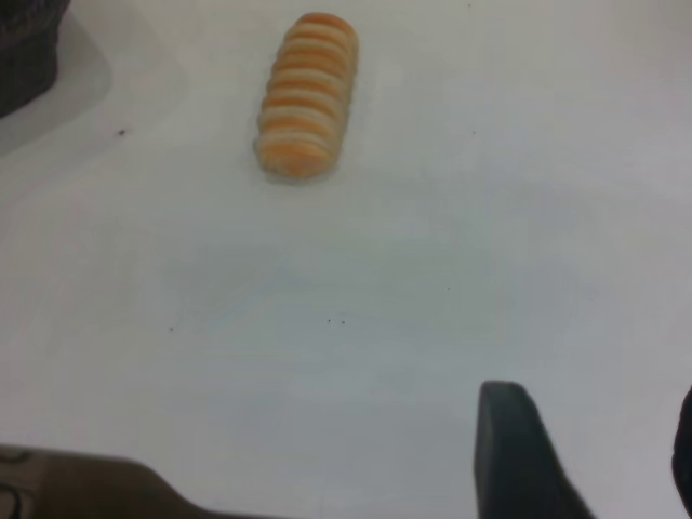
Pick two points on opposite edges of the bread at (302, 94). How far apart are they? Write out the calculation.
Physical size ≈ 6.4 cm
Opposite edges: (267, 86), (350, 106)
Size in pixels = sqrt((350 - 267)^2 + (106 - 86)^2) = 85 px
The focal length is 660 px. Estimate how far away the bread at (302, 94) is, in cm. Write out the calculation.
Depth = focal length * physical size / size in pixels = 660 * 6.4 / 85 = 49.7 cm
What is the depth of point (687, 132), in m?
0.514
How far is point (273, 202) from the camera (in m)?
0.483
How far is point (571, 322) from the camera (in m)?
0.443
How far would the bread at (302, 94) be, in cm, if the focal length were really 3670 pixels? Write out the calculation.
Depth = focal length * physical size / size in pixels = 3670 * 6.4 / 85 = 276.3 cm
